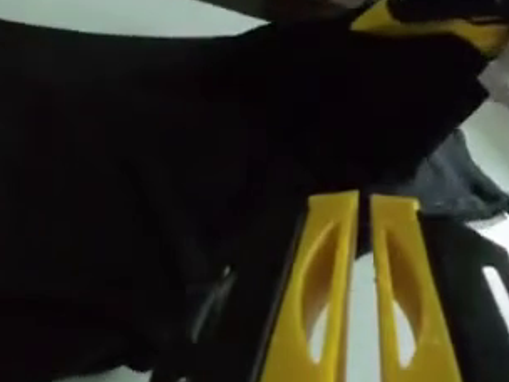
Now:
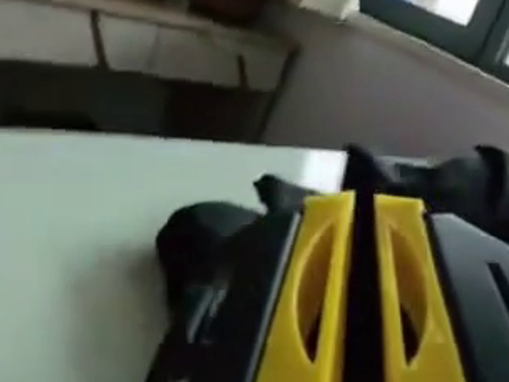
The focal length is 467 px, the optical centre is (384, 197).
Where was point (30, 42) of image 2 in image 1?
out of view
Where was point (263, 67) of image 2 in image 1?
out of view
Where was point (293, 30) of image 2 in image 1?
out of view
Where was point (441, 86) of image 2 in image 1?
out of view
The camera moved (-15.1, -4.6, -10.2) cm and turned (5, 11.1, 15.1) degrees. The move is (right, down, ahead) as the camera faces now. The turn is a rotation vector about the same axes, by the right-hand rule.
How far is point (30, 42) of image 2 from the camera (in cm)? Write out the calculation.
Match in image 1: out of view, so can't triangulate
Depth by eye: about 98.8 cm
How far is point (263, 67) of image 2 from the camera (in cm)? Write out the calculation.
Match in image 1: out of view, so can't triangulate
Depth by eye: about 162.7 cm
